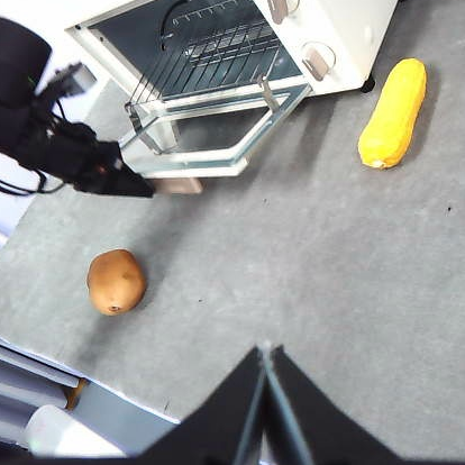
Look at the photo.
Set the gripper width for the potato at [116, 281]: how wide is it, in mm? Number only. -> 65
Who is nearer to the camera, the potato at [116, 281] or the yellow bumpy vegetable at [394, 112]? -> yellow bumpy vegetable
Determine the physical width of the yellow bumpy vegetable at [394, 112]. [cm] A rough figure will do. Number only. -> 4
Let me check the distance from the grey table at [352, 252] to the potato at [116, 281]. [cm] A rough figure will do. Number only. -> 27
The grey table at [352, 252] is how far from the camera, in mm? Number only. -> 475
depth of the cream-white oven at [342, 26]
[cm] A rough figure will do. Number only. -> 49
